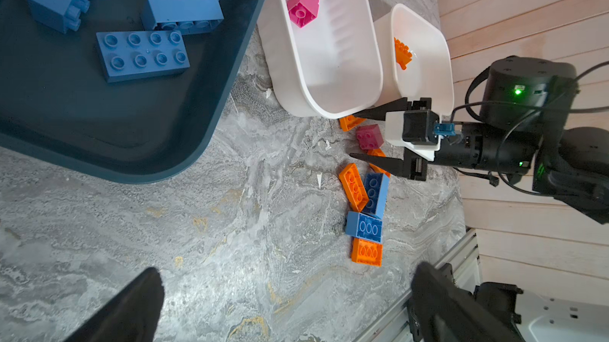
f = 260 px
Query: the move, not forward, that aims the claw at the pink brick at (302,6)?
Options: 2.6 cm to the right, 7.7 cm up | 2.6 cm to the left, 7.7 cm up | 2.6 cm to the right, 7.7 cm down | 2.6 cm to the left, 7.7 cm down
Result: 2.6 cm to the right, 7.7 cm up
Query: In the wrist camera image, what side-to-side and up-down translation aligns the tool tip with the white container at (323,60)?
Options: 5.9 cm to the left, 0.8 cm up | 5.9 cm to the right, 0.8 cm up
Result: 5.9 cm to the right, 0.8 cm up
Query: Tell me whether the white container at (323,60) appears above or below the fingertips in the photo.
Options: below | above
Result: above
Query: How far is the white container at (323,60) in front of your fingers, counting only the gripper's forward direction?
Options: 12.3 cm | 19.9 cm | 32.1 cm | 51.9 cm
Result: 32.1 cm
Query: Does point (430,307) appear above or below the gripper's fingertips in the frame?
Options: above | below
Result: below
